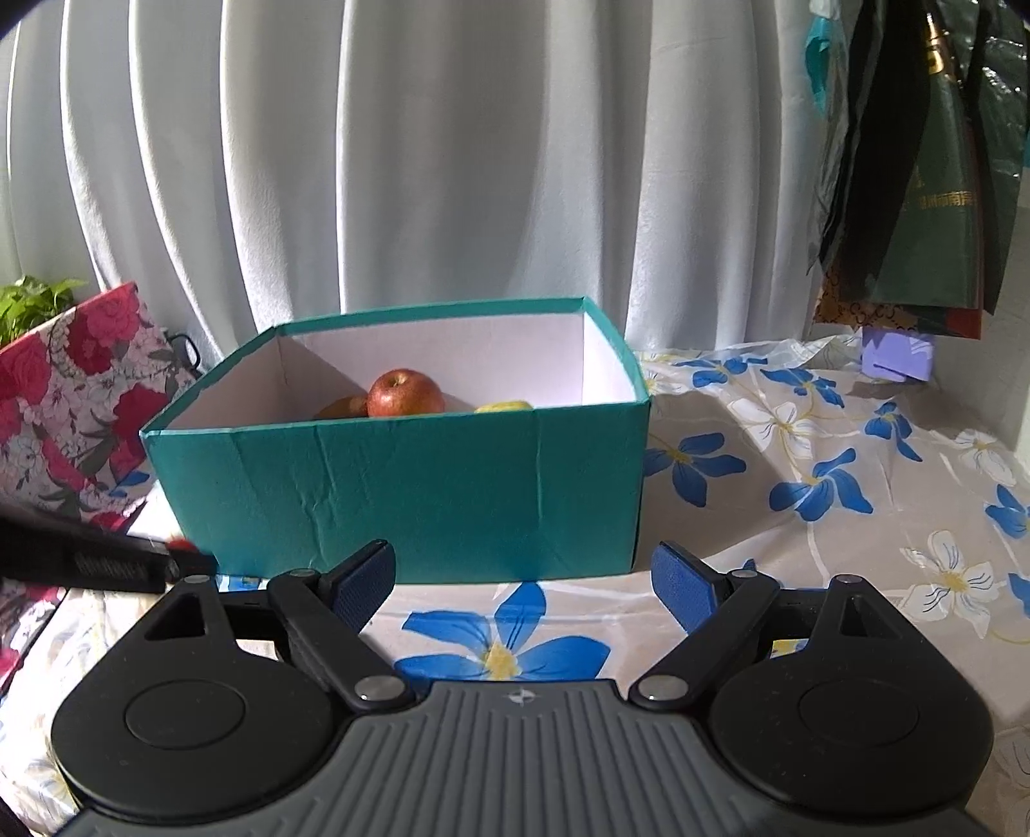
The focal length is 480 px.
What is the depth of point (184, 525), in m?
0.245
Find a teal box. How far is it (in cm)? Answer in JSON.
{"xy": [523, 495], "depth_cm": 23.4}
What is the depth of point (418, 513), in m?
0.237
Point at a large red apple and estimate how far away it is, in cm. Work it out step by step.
Position in the image: (402, 391)
Opposite edges: (367, 394), (439, 389)
Span in pixels = √((439 - 367)² + (394 - 389)²) = 72 px
Real span ≈ 5.9 cm
Distance from the camera = focal length × real span / span in pixels = 480 × 5.9 / 72 = 39.3 cm
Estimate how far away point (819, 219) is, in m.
0.327
